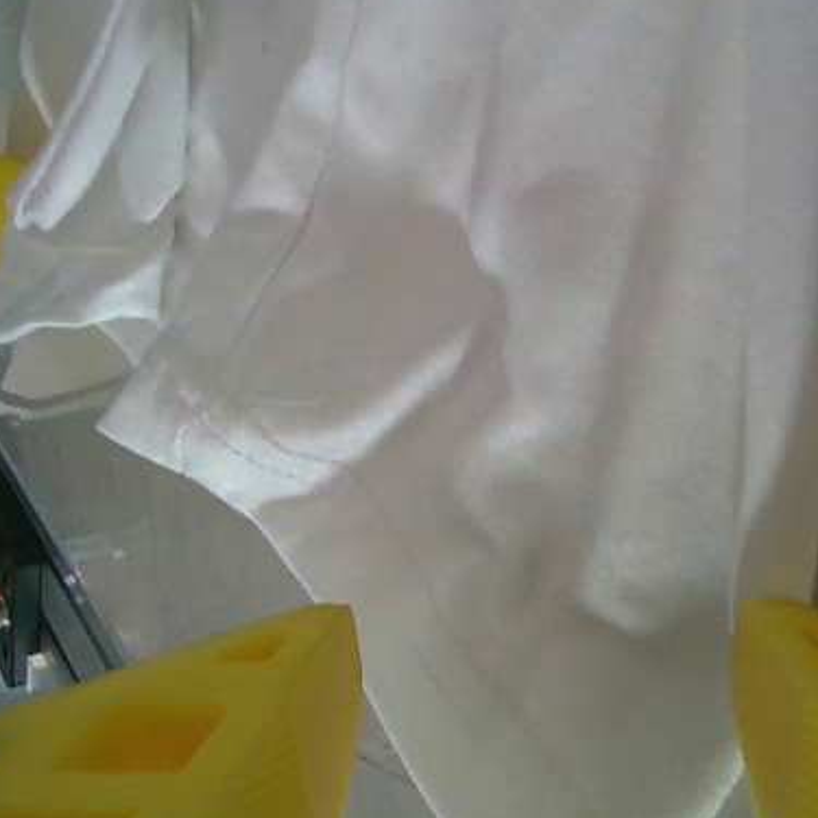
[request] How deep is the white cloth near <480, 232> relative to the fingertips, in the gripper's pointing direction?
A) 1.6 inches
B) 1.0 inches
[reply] A
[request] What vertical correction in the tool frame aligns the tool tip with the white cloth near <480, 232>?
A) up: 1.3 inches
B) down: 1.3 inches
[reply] A
